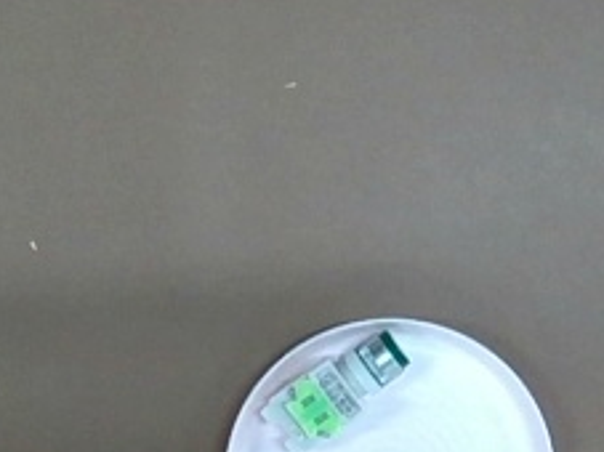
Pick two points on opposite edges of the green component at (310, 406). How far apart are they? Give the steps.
Actual span ≈ 3.5 cm
Edges: (294, 383), (331, 435)
Apparent span = sqrt((331 - 294)^2 + (435 - 383)^2) = 64 px
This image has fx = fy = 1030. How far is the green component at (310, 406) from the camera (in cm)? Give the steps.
Distance from the camera = focal length * actual span / apparent span = 1030 * 3.5 / 64 = 56.3 cm
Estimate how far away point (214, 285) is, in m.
0.58
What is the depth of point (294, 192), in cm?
57.2
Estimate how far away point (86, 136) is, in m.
0.56
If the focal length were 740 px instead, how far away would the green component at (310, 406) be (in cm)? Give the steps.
Distance from the camera = focal length * actual span / apparent span = 740 * 3.5 / 64 = 40.5 cm
